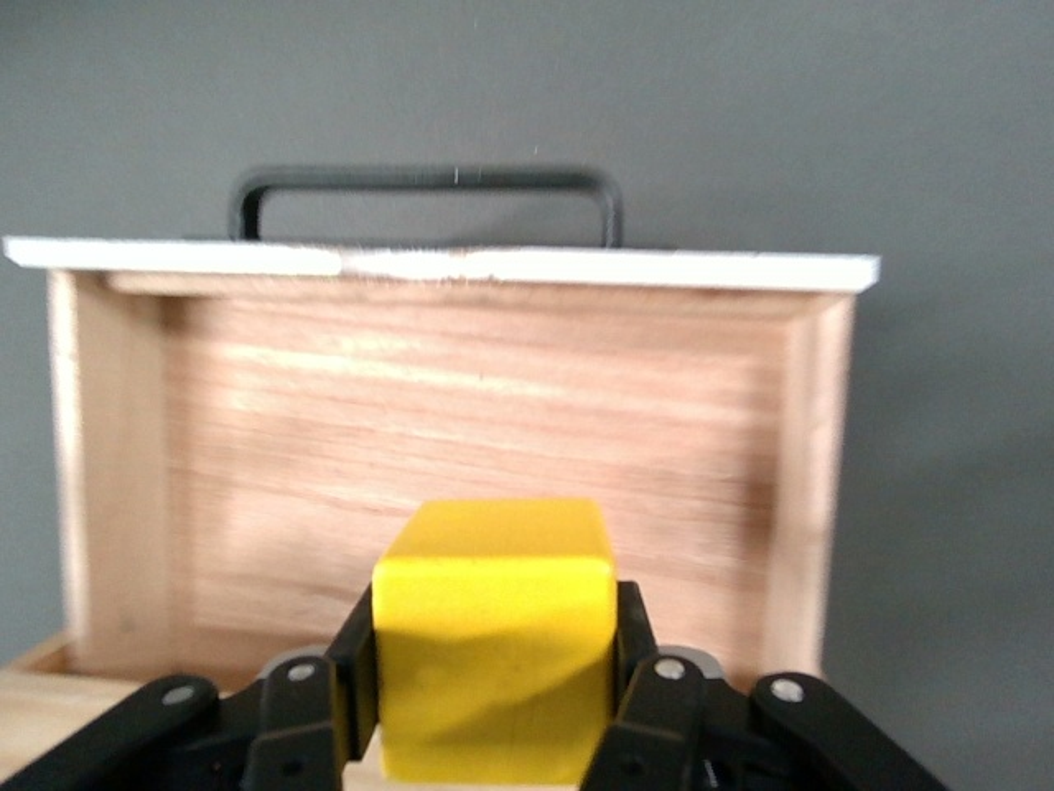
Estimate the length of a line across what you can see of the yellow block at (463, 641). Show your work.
Physical size ≈ 4.7 cm
Opposite edges: (377, 641), (611, 641)
Apparent size = 611 - 377 = 234 px
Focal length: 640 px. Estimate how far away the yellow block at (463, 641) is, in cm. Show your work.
Distance from the camera = focal length × physical size / apparent size = 640 × 4.7 / 234 = 12.9 cm
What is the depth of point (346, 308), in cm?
29.6
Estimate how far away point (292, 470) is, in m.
0.314
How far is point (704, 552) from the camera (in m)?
0.293
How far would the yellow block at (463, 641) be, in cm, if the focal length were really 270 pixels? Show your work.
Distance from the camera = focal length × physical size / apparent size = 270 × 4.7 / 234 = 5.4 cm
